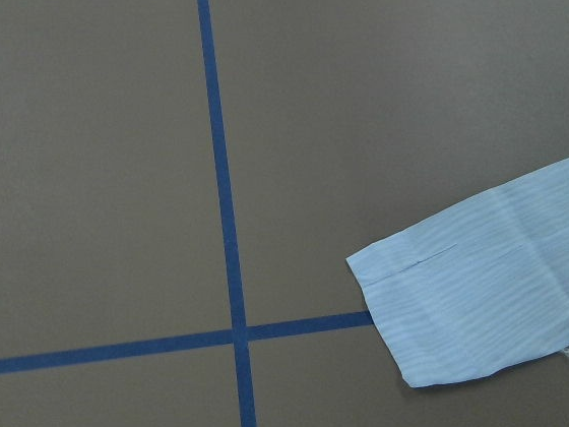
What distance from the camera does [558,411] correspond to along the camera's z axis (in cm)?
32.4

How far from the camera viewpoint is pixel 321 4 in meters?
0.43

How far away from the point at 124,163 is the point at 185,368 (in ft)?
0.54

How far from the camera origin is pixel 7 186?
14.11 inches

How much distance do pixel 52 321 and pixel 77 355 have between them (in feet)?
0.10

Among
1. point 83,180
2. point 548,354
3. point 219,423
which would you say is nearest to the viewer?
point 219,423

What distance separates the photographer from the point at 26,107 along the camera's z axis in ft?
1.25

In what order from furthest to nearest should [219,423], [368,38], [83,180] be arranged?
1. [368,38]
2. [83,180]
3. [219,423]

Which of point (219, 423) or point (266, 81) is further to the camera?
point (266, 81)

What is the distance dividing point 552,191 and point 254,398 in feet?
0.91

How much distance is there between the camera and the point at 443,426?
31.7 centimetres

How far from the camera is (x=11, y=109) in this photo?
0.38m

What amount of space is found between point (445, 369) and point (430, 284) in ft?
0.19

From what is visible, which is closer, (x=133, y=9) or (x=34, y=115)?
(x=34, y=115)

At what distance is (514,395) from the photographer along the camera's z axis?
0.33 meters

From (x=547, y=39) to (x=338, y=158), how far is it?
0.745 ft

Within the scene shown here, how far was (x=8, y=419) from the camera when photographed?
306 mm

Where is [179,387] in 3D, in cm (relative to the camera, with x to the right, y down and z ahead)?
(-7.1, 11.7, 31.8)

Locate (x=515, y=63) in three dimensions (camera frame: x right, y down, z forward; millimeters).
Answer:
(202, -131, 416)

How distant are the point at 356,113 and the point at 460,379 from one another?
216 mm

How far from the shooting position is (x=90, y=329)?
32.7 cm

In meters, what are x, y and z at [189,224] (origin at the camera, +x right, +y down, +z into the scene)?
(-0.072, 0.008, 0.355)
